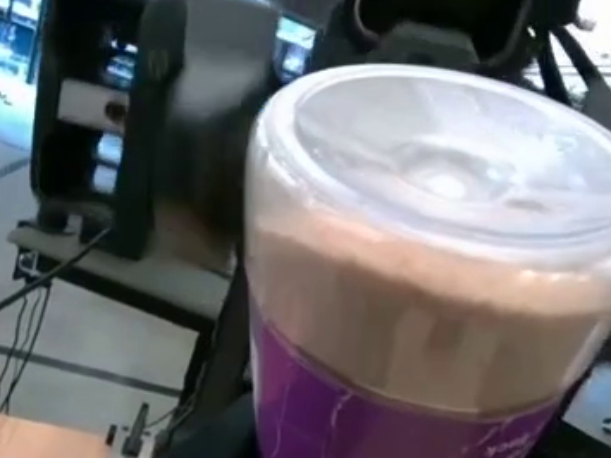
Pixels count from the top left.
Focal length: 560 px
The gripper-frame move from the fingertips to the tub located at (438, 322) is 0 centimeters right, 4 centimeters up and 4 centimeters back.
